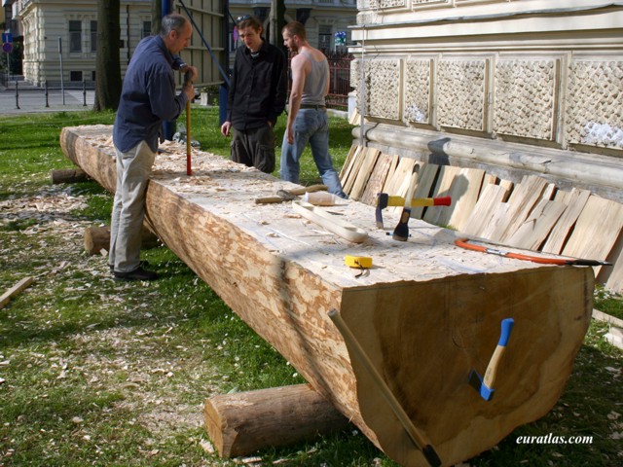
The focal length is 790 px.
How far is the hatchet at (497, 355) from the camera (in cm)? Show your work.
Edge pixels: (507, 318), (483, 400)
Real span: about 31.0 cm
Apparent span = sqrt((507 - 483)^2 + (400 - 318)^2) = 85 px
Depth = focal length * real span / apparent span = 790 * 31.0 / 85 = 288.1 cm
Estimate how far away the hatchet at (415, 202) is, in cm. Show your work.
Edge pixels: (375, 222), (451, 197)
Real span: about 35.7 cm
Apparent span = sqrt((451 - 375)^2 + (222 - 197)^2) = 80 px
Depth = focal length * real span / apparent span = 790 * 35.7 / 80 = 352.5 cm
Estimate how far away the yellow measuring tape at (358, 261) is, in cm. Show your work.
Edge pixels: (344, 261), (372, 263)
Real span: about 11.2 cm
Apparent span = sqrt((372 - 344)^2 + (263 - 261)^2) = 28 px
Depth = focal length * real span / apparent span = 790 * 11.2 / 28 = 316.0 cm
